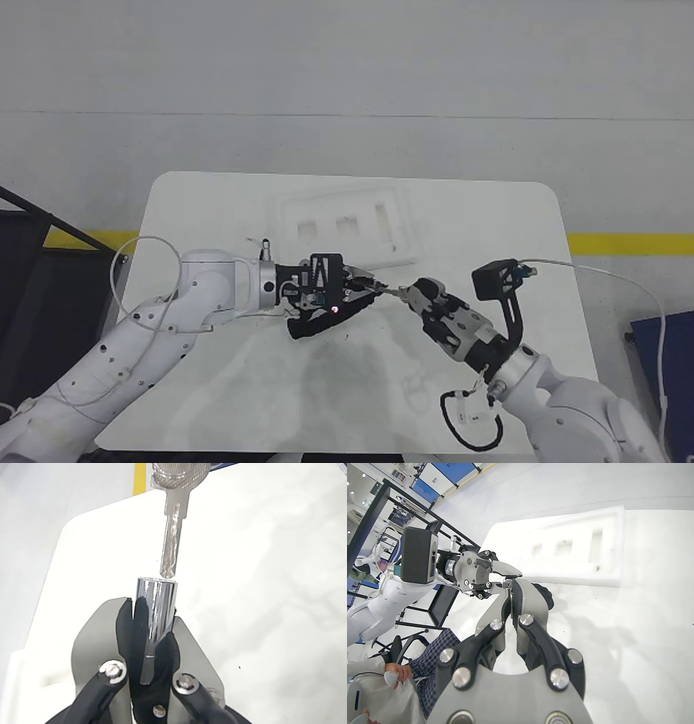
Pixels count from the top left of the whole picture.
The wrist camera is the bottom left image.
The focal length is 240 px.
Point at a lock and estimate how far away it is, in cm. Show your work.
Position in the image: (156, 599)
Edges: (146, 683), (158, 578)
Size in the image = sqrt((158 - 146)^2 + (683 - 578)^2) = 106 px
Physical size: about 4.8 cm
Depth = focal length * physical size / size in the image = 240 * 4.8 / 106 = 10.9 cm
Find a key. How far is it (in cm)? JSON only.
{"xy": [174, 518], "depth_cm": 10.6}
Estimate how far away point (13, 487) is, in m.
2.685
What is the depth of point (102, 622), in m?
0.102
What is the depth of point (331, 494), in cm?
37.7
